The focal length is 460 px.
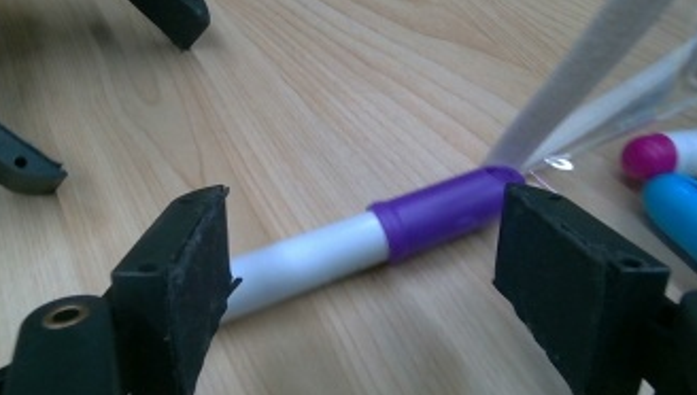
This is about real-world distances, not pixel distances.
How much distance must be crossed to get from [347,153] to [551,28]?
11.4 centimetres

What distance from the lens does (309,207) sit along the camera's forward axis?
14.4 centimetres

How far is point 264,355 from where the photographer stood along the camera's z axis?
0.386 ft

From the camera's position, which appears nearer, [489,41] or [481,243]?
[481,243]

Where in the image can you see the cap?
(443, 211)

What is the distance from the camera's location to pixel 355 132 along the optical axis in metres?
0.163

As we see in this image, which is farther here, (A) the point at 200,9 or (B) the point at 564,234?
(A) the point at 200,9

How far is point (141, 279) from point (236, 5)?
0.180 m

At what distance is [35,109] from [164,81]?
4.9 cm

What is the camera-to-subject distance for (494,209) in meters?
0.130

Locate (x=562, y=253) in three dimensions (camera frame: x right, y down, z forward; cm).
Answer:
(3.5, 0.9, 7.7)

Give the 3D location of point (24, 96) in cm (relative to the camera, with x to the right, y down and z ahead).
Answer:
(-12.6, -3.9, 17.1)

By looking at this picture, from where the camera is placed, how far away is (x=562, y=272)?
0.255 ft

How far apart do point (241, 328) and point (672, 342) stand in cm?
9.3

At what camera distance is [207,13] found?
17.3 centimetres

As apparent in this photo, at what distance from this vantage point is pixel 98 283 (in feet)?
0.419

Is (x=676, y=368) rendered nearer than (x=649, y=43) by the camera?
Yes

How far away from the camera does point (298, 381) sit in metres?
0.114
